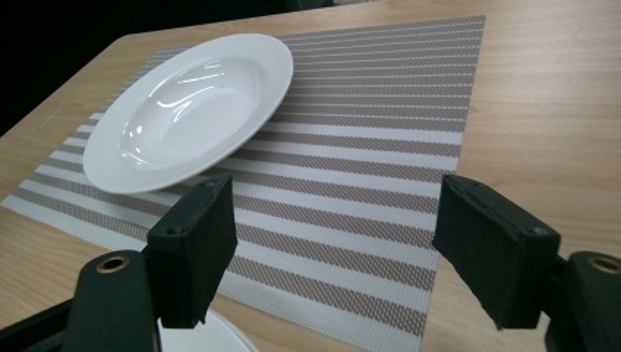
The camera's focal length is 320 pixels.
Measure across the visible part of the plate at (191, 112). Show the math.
Actual size ~ 20.4 cm
Opposite edges: (89, 180), (286, 48)
Size in the image = sqrt((286 - 89)**2 + (180 - 48)**2) = 237 px
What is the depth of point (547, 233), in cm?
6.6
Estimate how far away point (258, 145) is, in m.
0.277
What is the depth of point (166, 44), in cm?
49.5
